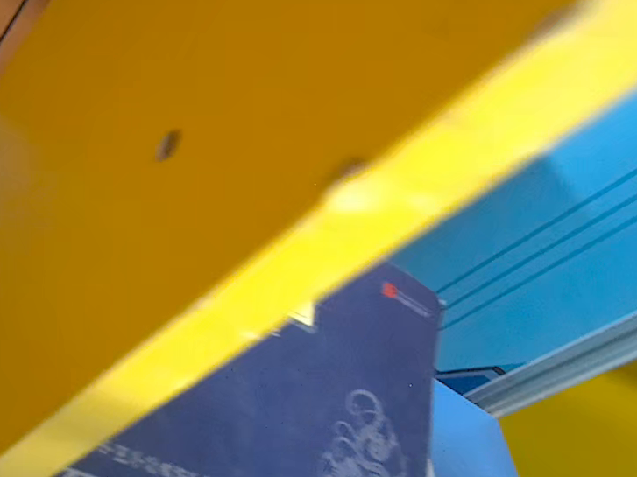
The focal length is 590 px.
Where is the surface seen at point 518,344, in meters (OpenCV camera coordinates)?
(0.270, 0.146, 0.898)

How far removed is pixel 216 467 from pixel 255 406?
2.8 centimetres

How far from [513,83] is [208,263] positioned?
1.58 inches

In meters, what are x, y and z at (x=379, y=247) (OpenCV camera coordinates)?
(0.006, 0.001, 0.073)

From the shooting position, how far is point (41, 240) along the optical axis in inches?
4.99

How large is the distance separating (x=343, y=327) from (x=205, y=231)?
17.4 cm

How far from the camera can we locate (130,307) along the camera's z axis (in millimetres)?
87

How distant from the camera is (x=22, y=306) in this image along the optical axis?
0.119 meters

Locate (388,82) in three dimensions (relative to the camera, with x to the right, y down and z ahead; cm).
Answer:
(0.7, -1.6, 7.0)

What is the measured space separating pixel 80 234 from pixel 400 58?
2.88 inches

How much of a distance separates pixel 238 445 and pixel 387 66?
0.149 meters

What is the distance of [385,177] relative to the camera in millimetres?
66

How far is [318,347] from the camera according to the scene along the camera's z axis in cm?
23.7

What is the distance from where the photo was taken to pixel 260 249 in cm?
7.2

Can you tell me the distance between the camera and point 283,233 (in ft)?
0.231

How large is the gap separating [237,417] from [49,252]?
0.318 ft

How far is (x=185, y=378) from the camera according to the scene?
0.281 ft

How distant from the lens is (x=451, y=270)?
0.759m
